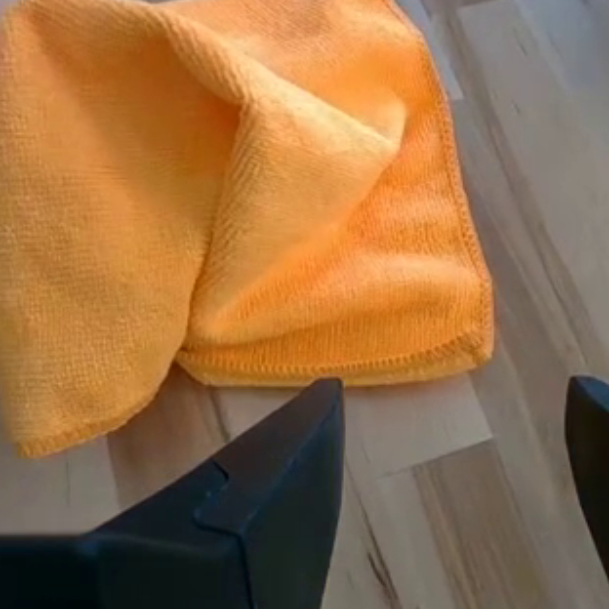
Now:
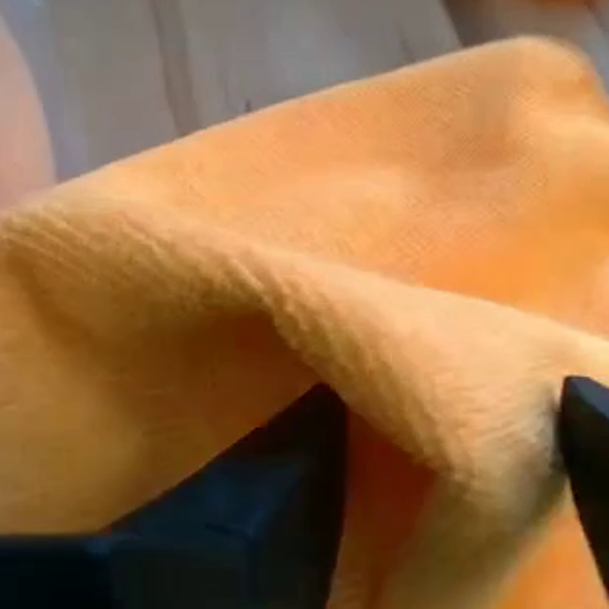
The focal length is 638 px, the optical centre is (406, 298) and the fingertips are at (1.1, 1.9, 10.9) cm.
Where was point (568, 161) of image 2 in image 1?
[362, 36]
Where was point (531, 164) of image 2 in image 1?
[338, 35]
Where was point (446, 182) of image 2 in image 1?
[286, 42]
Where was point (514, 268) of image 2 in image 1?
[323, 91]
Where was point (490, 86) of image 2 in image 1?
out of view
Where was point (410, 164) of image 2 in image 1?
[266, 32]
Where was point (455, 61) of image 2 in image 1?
out of view
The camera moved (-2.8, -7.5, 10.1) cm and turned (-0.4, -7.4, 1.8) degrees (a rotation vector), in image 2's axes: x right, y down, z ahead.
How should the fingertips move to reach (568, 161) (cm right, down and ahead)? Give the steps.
Match in image 1: (362, 36)
Lens distortion: small
With the camera's turn undone = (362, 36) rotated by (0.4, 7.4, -1.8) degrees = (436, 31)
Shift in x = 436 - 568 = -132 px
Pixels from centre = 436 - 406 = 30 px
Depth = (focal length * move right - pixels from centre * move ahead) / shift = (638 * (-2.8) - 30 * 10.1) / (-132) = (-1786.4 - 303) / (-132) = -2089.4 / (-132) = 15.8 cm
Right of the camera = (x - centre x) * depth / focal length = (568 - 406) * 15.8 / 638 = 4.0 cm
Down from the camera = (y - centre y) * depth / focal length = (161 - 298) * 15.8 / 638 = -3.4 cm
Offset = (right, down, depth) - fingertips = (4.0, -3.4, 15.8) - (1.1, 1.9, 10.9) = (2.9, -5.3, 4.9) cm
Between the fingers? no
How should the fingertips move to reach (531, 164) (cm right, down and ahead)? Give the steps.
Match in image 1: (338, 35)
Lens distortion: small
With the camera's turn undone = (338, 35) rotated by (0.4, 7.4, -1.8) degrees = (412, 32)
Shift in y = 32 - 164 = -132 px
Pixels from centre = 32 - 298 = -266 px
Depth = (focal length * move down - pixels from centre * move ahead) / shift = (638 * (-7.5) - (-266) * 10.1) / (-132) = (-4785 - (-2686.6)) / (-132) = -2098.4 / (-132) = 15.9 cm
Right of the camera = (x - centre x) * depth / focal length = (531 - 406) * 15.9 / 638 = 3.1 cm
Down from the camera = (y - centre y) * depth / focal length = (164 - 298) * 15.9 / 638 = -3.3 cm
Offset = (right, down, depth) - fingertips = (3.1, -3.3, 15.9) - (1.1, 1.9, 10.9) = (2.0, -5.2, 5.0) cm
Between the fingers? no
